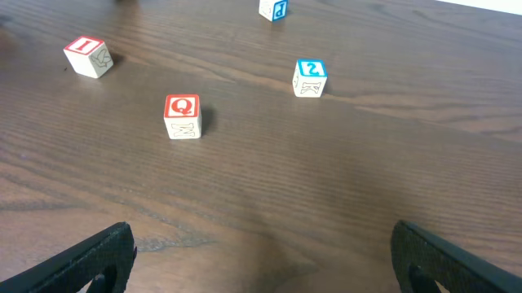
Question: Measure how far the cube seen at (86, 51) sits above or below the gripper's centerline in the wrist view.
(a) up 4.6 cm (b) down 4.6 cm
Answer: (a)

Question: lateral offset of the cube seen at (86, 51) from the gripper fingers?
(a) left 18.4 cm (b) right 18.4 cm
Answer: (a)

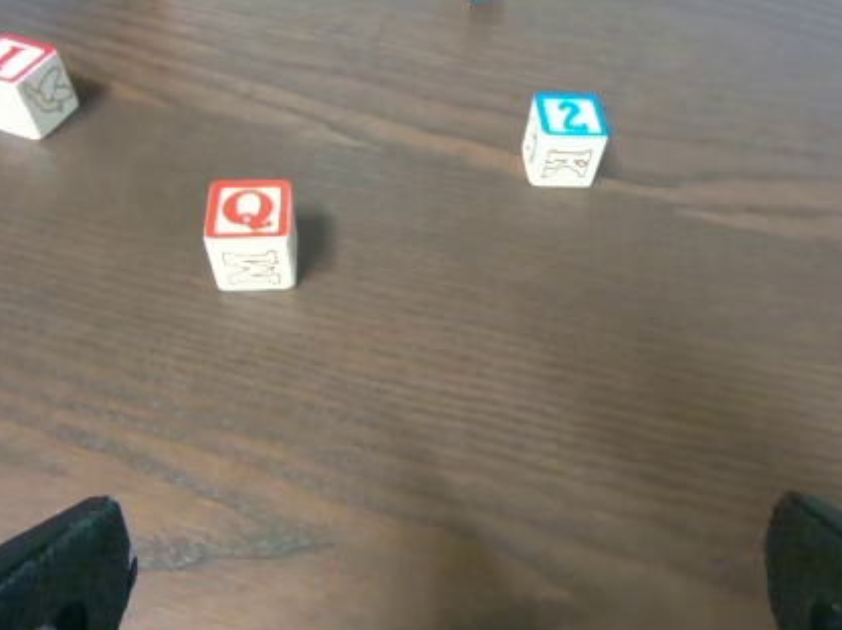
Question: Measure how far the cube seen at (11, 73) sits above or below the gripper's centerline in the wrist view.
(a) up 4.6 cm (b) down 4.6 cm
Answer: (a)

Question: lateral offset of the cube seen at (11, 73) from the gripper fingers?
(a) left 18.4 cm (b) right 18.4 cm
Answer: (a)

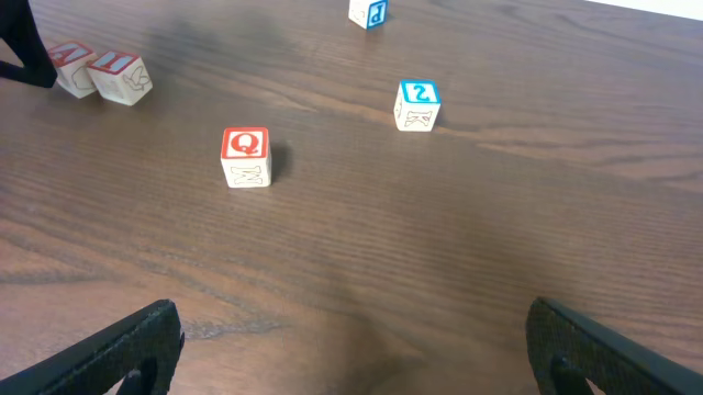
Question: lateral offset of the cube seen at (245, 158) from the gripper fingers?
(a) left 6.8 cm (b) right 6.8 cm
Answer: (a)

